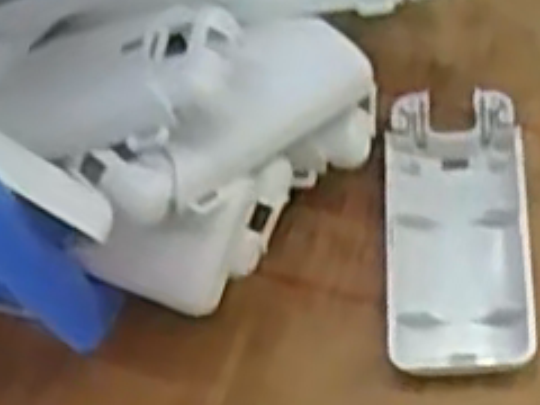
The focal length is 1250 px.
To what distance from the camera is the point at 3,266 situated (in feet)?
1.151

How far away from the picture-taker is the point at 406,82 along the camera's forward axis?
430 mm

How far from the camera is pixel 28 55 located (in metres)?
0.374

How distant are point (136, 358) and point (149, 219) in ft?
0.245

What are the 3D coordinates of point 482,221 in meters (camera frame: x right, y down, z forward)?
(0.069, 0.006, 0.404)

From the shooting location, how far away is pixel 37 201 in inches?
12.72

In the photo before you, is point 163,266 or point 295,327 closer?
point 163,266

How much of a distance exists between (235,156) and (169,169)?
0.020m

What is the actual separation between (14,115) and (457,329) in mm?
146

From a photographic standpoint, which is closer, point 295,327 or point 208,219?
point 208,219

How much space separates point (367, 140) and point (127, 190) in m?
0.087

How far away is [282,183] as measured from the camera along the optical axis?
1.260 feet

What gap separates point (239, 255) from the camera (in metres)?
0.379

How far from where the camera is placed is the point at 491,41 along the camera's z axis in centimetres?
43.7

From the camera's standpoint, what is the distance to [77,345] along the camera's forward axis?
1.272 feet

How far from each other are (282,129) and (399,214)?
0.056 metres

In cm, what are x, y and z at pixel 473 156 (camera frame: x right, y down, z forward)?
(6.8, -1.5, 41.8)

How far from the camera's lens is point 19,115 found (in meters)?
0.366

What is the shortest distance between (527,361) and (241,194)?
0.103 meters

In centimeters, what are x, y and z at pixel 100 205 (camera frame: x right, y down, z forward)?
(-4.4, 0.1, 34.2)
